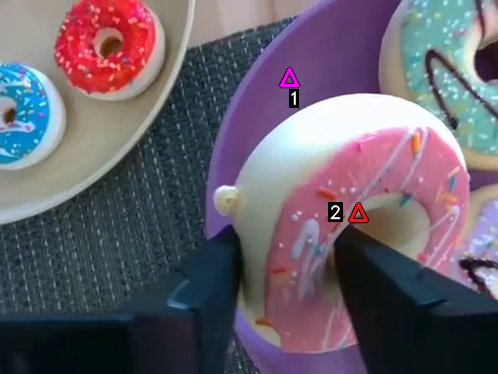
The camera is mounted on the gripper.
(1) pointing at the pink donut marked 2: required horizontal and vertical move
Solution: Right 1.5 centimeters and up 1.8 centimeters.
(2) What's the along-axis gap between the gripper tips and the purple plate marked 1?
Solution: 6.1 centimeters.
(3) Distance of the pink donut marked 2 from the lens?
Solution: 8.9 centimeters.
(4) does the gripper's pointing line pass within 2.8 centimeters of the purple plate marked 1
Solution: No.
